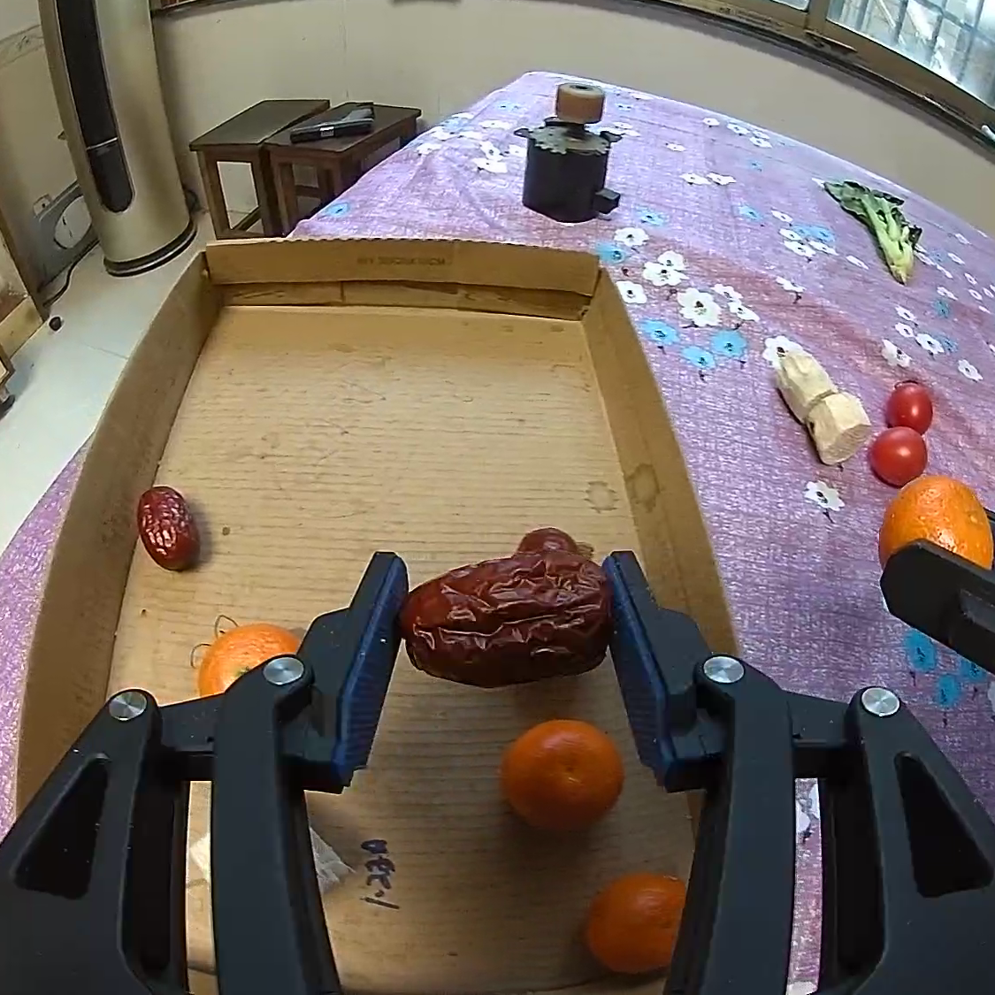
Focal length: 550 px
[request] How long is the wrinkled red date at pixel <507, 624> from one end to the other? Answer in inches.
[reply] Looks like 1.7 inches.
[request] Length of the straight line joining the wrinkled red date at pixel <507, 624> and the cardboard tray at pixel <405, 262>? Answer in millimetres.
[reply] Looks like 197 millimetres.
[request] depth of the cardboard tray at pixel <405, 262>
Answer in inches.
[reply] Its depth is about 9.9 inches.
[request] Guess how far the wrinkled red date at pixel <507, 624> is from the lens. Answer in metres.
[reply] The wrinkled red date at pixel <507, 624> sits about 0.099 metres away.
